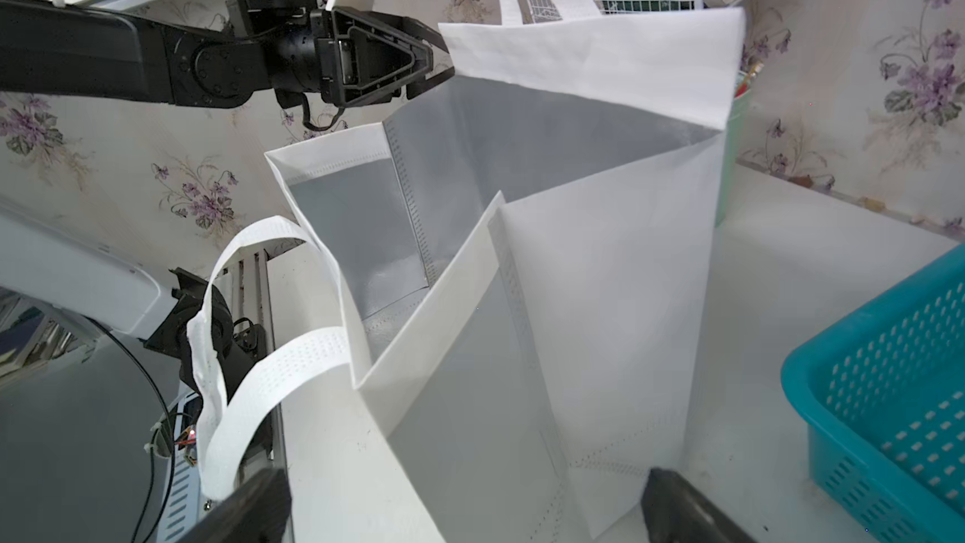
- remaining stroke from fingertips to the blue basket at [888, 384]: 16 centimeters.
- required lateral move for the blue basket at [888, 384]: Right.
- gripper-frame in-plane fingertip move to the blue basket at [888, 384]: Right: 32 centimeters and down: 11 centimeters.
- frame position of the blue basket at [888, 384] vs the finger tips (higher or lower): Higher.
